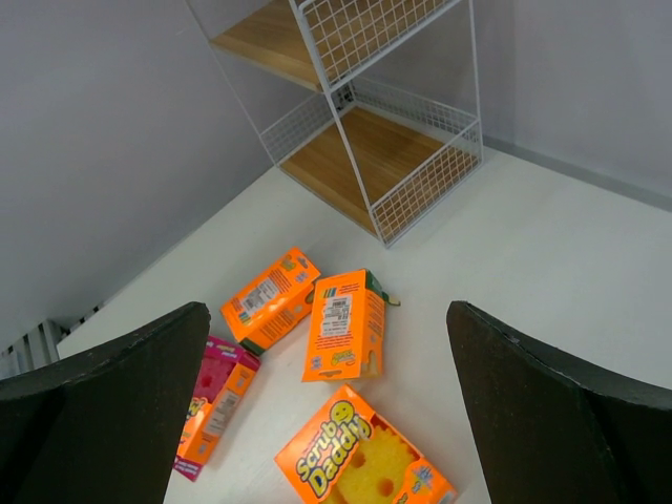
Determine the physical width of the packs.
roughly 80 mm
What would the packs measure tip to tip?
I'd guess 132 mm.
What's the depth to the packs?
It's roughly 515 mm from the lens.
